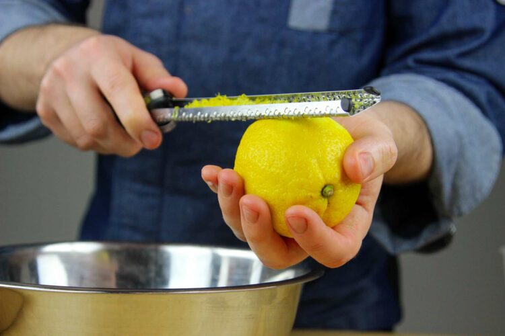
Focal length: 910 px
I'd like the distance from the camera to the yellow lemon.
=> 58.7 cm
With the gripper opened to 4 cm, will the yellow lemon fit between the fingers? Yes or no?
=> No
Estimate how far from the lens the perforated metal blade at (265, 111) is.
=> 59.3 cm
